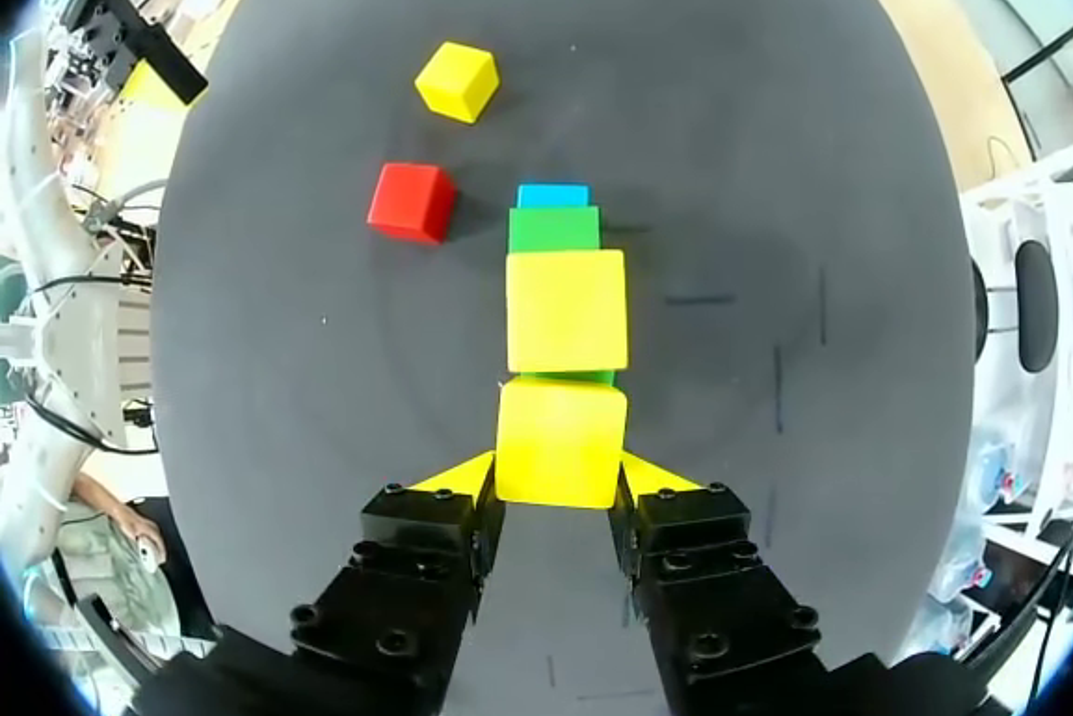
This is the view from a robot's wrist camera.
Q: Using depth, how far is the top red cube located at (415, 196) from the bright yellow cube located at (568, 300) in cm? Reply in plain English.
A: They're about 10.5 cm apart.
Q: how far away is the top red cube located at (415, 196) from the camera in this shot
[cm] Reply in plain English.
A: It's roughly 16.0 cm from the lens.
Q: How wide is the bright yellow cube located at (568, 300) from the gripper's point of view in cm? Reply in plain English.
A: Maybe 2.9 cm.
Q: Report the depth value at the bright yellow cube located at (568, 300). [cm] Reply in plain English.
A: It's about 9.7 cm away.
